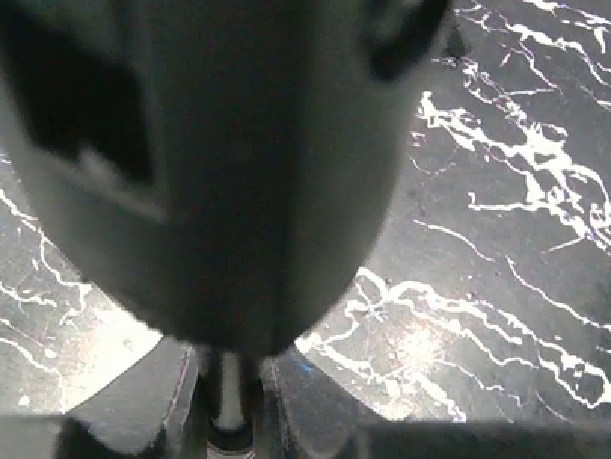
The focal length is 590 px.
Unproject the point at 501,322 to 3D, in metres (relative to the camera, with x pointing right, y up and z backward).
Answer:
(0.114, -0.055, -0.361)

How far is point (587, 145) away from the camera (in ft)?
1.393

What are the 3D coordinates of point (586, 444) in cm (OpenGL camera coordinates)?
(1.6, -1.2, -3.5)

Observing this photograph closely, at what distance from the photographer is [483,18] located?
1.484 ft

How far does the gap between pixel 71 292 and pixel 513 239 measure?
0.269 m

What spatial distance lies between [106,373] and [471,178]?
0.838 feet

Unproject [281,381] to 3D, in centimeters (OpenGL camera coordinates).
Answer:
(-0.4, -2.4, -9.3)

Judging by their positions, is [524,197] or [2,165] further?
[524,197]

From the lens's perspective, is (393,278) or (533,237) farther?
(533,237)

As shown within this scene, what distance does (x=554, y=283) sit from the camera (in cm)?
37.8

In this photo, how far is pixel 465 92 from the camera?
0.422 meters

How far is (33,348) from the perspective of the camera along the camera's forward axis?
30.1 centimetres

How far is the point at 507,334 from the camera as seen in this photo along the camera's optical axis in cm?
35.8

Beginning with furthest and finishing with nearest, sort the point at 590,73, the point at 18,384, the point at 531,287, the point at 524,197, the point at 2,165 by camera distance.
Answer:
the point at 590,73 → the point at 524,197 → the point at 531,287 → the point at 2,165 → the point at 18,384

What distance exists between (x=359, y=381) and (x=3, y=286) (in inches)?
8.04

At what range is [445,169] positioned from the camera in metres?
0.395

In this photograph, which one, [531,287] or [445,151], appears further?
[445,151]

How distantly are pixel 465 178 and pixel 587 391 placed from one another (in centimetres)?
14.5

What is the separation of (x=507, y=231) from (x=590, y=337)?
0.078 meters

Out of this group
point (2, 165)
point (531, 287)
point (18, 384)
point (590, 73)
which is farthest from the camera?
point (590, 73)

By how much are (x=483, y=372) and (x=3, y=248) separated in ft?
0.924

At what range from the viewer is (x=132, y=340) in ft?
1.027

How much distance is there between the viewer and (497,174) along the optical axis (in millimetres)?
401
